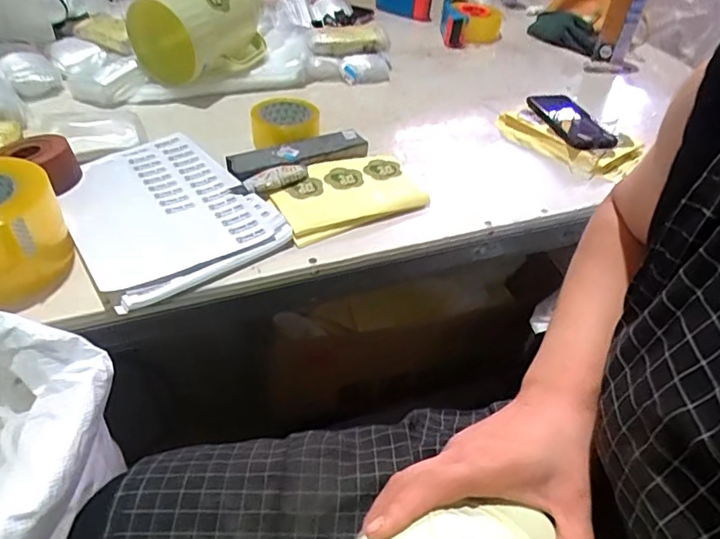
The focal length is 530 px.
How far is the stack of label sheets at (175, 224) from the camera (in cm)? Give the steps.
Opposite edges: (94, 286), (274, 206)
Actual size ≈ 24.9 cm
Size in the image = √((274 − 94)² + (286 − 206)²) = 197 px
Distance from the camera = focal length × actual size / size in the image = 530 × 24.9 / 197 = 67.0 cm
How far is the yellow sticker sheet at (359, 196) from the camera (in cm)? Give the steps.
Opposite edges: (280, 213), (408, 172)
Actual size ≈ 18.0 cm
Size in the image = √((408 − 280)² + (213 − 172)²) = 134 px
Distance from the camera = focal length × actual size / size in the image = 530 × 18.0 / 134 = 71.2 cm
